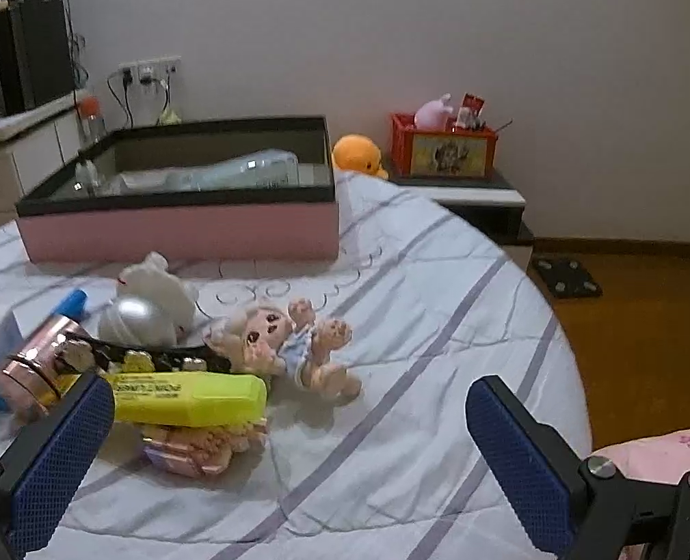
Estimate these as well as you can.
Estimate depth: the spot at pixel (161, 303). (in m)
0.220 meters

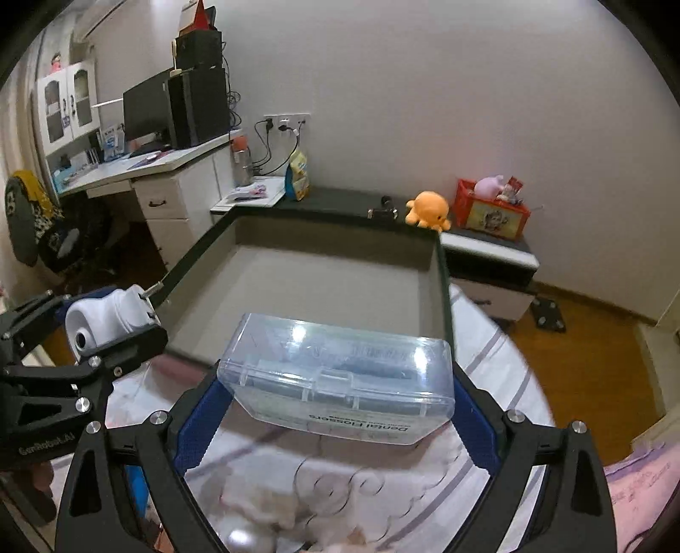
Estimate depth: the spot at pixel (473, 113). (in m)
0.819 meters

